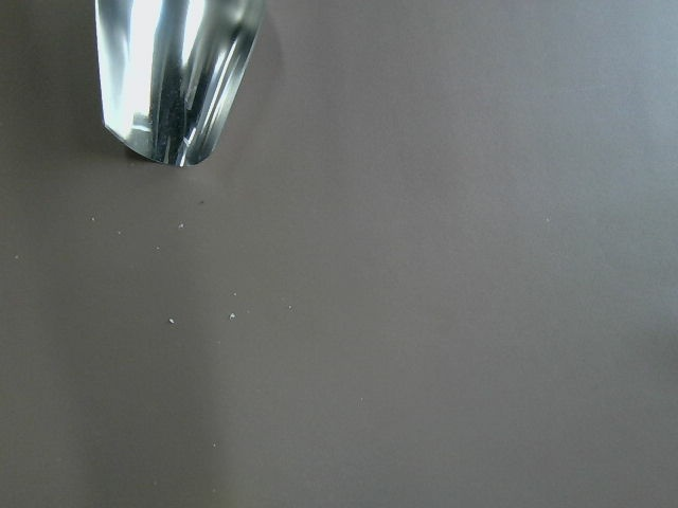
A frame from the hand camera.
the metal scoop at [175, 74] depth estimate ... 0.30 m.
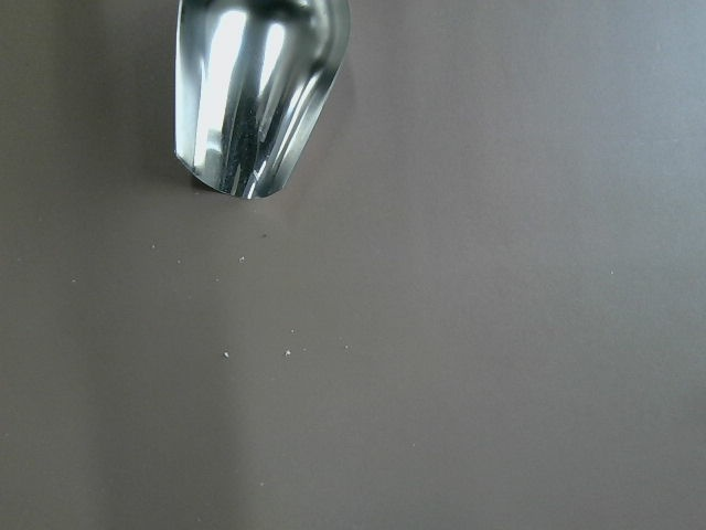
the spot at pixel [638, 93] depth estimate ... 0.34 m.
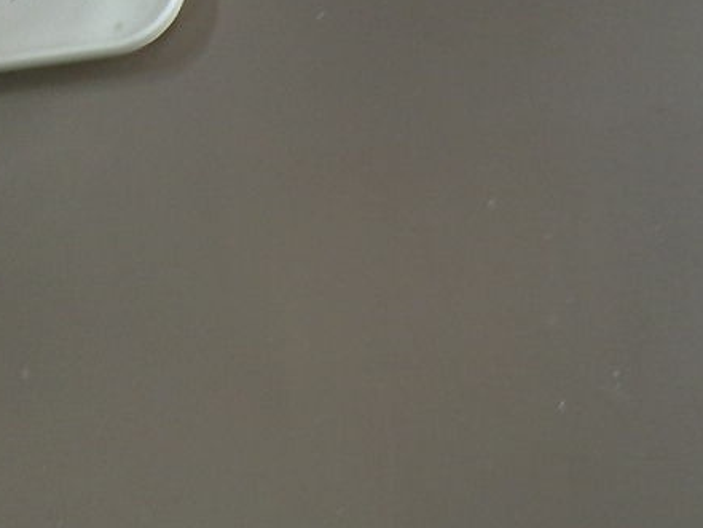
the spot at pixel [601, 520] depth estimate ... 0.28 m.
